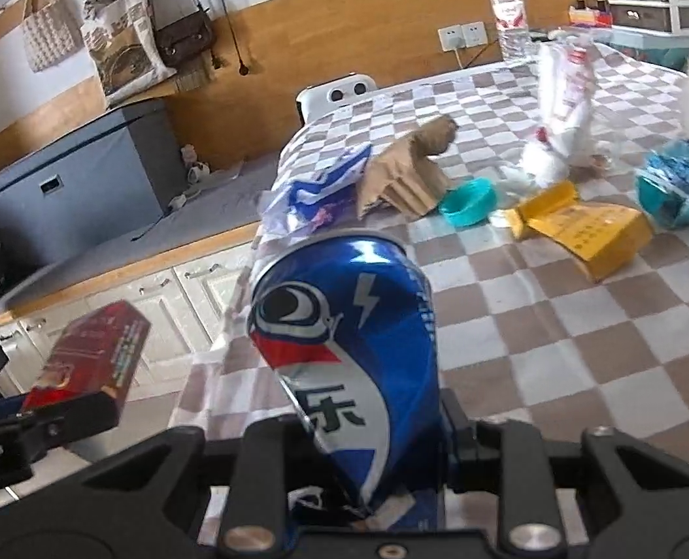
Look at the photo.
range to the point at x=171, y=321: 1408 mm
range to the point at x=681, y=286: 242 mm
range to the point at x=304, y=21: 1491 mm
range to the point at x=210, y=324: 1413 mm
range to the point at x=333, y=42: 1529 mm
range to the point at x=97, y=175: 1371 mm
